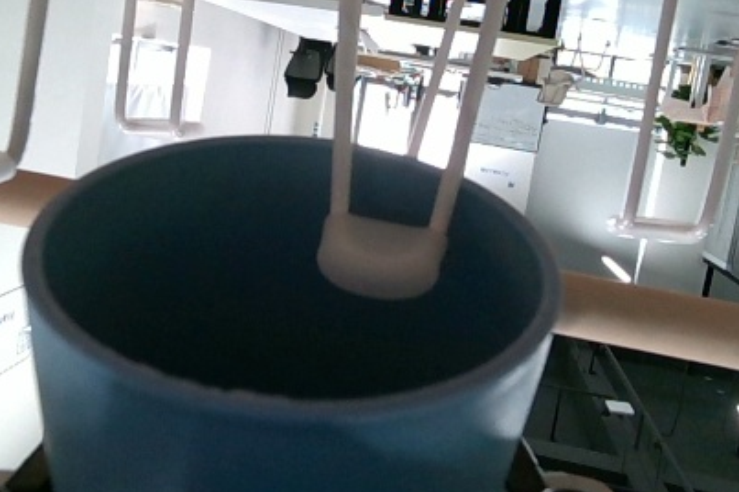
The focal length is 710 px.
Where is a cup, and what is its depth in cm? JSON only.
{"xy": [255, 419], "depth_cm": 7.1}
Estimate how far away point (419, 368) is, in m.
0.13
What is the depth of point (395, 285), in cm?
11.1
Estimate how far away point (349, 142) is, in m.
0.12
